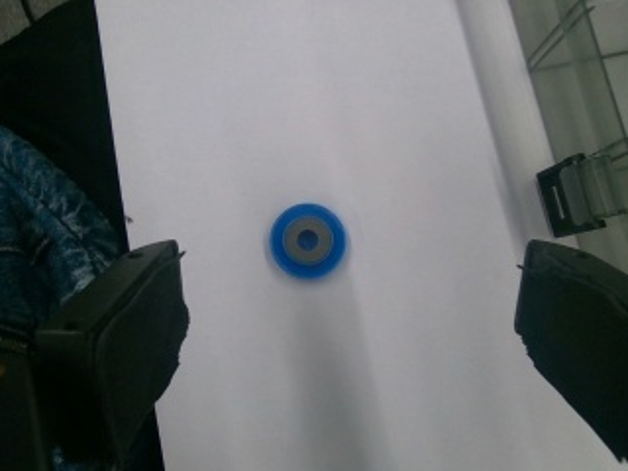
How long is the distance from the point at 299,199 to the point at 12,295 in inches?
5.57

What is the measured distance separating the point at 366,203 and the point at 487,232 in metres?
0.050

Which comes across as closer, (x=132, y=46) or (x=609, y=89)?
(x=609, y=89)

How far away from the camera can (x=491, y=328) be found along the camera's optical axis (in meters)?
0.167

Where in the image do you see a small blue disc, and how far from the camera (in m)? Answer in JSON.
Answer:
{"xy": [309, 240], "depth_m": 0.166}

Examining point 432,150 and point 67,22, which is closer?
point 432,150

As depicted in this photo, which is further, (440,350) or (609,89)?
(440,350)

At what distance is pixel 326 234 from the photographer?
0.164 m

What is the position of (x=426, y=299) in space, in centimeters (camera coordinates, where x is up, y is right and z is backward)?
(-2.5, 4.4, -16.8)

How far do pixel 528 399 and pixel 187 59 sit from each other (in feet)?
0.640

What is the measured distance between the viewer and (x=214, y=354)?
0.166 metres

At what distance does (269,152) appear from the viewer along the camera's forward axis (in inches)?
6.93

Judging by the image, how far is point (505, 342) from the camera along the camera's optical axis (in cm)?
16.6

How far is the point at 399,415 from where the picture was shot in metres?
0.163

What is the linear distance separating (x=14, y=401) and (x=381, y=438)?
137 mm

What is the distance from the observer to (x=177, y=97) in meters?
0.179

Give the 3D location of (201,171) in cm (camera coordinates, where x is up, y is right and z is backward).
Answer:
(2.6, -4.6, -17.5)

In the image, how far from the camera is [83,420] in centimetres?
6.4
